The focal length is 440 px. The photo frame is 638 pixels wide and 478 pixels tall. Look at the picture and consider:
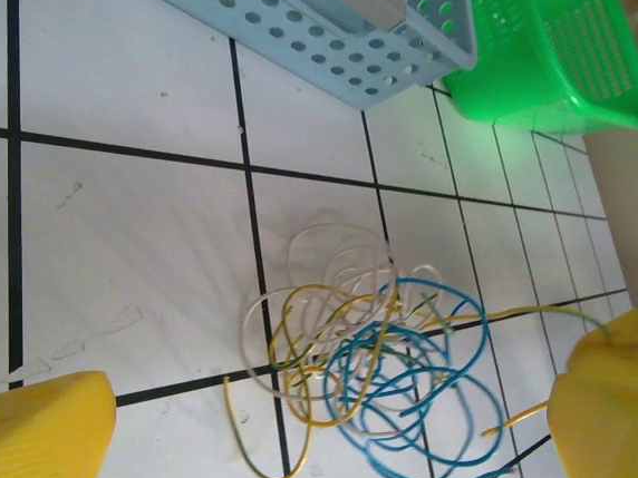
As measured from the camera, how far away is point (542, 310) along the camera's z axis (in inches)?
15.73

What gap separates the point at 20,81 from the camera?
0.545 feet

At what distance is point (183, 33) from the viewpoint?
0.723ft

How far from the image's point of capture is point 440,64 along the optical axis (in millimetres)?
245

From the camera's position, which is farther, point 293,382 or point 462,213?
point 462,213

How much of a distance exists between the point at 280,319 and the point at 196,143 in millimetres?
94

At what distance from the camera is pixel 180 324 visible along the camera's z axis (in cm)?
18.3

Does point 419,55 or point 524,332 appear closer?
point 419,55

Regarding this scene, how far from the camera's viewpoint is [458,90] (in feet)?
1.25

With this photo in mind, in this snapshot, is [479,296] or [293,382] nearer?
[293,382]

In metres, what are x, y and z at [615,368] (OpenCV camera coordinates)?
(0.096, 0.042, 0.141)

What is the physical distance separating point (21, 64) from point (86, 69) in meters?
0.02

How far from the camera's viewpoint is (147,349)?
172 millimetres

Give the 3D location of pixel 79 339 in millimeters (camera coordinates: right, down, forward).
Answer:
(-85, 36, 158)

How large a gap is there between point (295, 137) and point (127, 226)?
0.11 m

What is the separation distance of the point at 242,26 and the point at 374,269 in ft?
0.50

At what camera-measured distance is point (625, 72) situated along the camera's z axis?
550mm

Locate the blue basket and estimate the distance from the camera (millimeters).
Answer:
(303, 20), 221 millimeters
